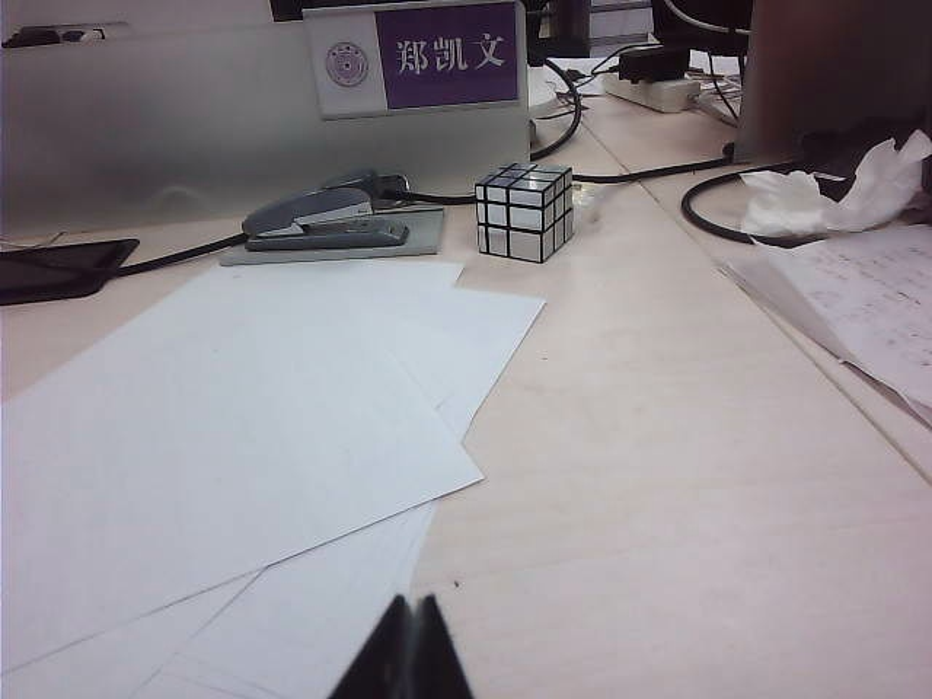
In this photo, the way the paper seen at <251, 372> must go, left or right, to reach the multicoloured puzzle cube seen at <522, 200> is right.
Considering only the image's vertical axis, the way the multicoloured puzzle cube seen at <522, 200> lies from the paper seen at <251, 372> is up.
